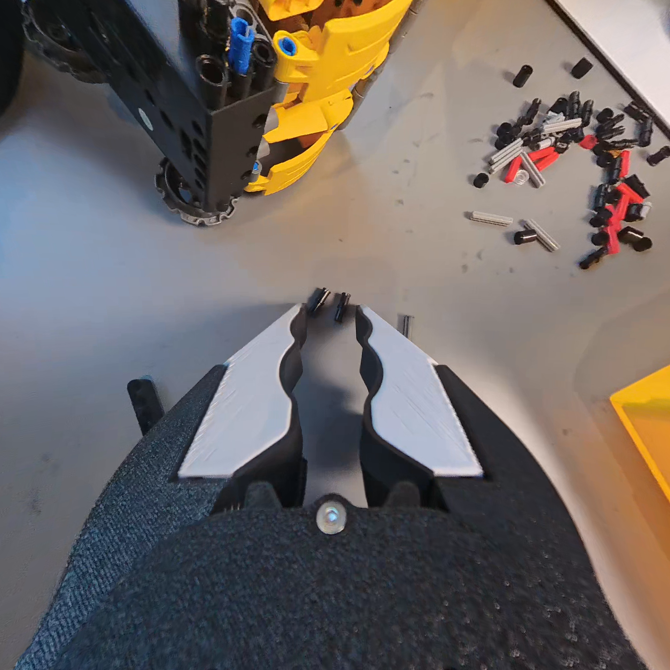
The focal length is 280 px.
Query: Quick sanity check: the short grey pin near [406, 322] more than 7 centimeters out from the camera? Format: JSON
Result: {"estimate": true}
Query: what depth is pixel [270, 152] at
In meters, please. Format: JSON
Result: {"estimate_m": 0.15}
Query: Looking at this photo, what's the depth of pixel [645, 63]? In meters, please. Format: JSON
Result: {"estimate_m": 0.18}
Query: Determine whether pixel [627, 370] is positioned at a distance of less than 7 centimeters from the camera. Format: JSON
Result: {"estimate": false}
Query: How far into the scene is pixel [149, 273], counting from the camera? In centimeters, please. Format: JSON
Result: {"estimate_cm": 16}
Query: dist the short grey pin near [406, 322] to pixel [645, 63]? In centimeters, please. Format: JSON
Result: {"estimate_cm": 23}
